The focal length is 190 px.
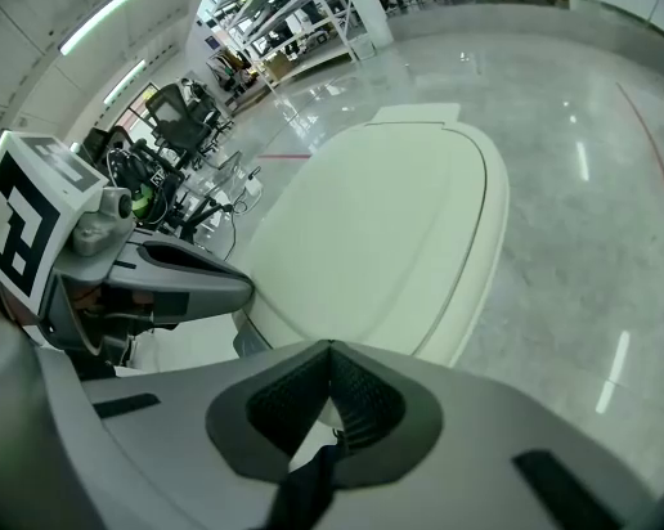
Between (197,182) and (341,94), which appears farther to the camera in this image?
(197,182)

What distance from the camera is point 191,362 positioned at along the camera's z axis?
88.8cm

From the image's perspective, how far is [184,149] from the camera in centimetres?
125.9

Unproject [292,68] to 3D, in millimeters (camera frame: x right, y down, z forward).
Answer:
(-642, -3154, 2218)

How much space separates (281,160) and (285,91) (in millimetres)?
2289

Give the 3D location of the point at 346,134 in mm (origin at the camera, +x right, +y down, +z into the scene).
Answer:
(17, -150, 195)

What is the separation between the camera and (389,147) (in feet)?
0.51

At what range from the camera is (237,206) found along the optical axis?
1.19 m

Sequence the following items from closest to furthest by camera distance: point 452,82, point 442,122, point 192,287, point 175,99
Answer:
point 192,287
point 442,122
point 452,82
point 175,99

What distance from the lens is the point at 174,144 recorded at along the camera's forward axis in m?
1.13

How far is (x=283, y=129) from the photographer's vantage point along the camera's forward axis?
143.9 centimetres

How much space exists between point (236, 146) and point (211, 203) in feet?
4.00

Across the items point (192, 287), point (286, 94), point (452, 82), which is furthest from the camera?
point (286, 94)

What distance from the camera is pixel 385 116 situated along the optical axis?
0.18 metres

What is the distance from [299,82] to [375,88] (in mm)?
2037

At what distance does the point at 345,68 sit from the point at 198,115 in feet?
11.09

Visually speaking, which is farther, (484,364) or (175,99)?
(175,99)

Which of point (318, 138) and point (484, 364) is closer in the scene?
point (484, 364)

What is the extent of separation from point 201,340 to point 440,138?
1.21m

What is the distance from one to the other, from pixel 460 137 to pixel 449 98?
999mm

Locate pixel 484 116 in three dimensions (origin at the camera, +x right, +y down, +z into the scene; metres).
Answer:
(0.632, -0.594, 0.538)

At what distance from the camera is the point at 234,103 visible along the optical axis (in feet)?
13.63

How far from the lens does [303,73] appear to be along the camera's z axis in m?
2.42
